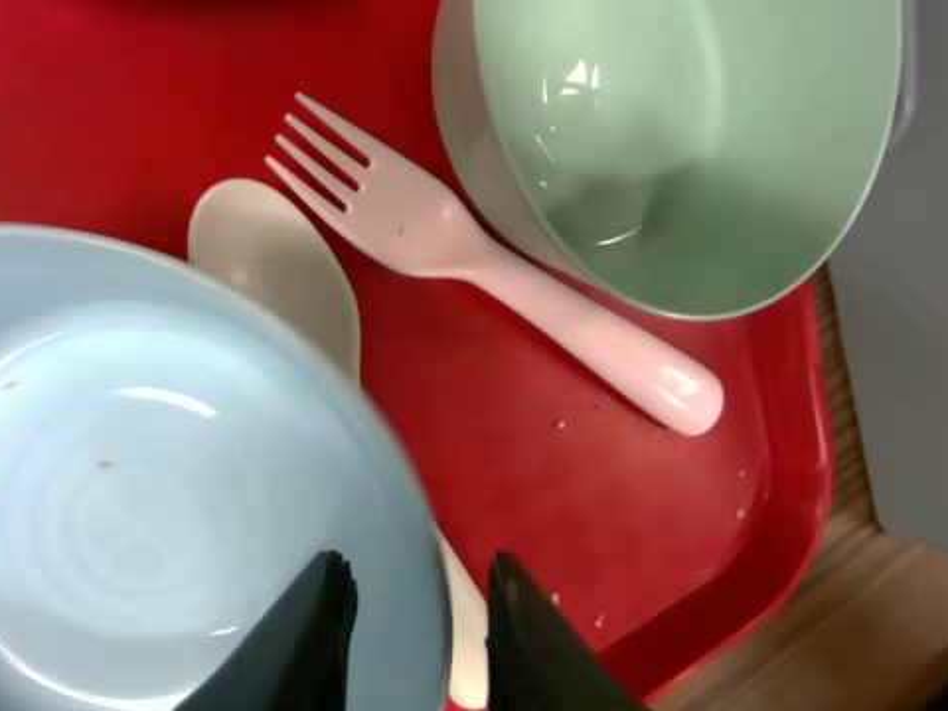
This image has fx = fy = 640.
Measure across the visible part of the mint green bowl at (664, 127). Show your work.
True size ~ 10.7 cm
Edge pixels: (451, 159), (879, 159)
Apparent size = 879 - 451 = 428 px
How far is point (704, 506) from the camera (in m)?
0.215
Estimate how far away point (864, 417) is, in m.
0.244
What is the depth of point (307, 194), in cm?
14.9
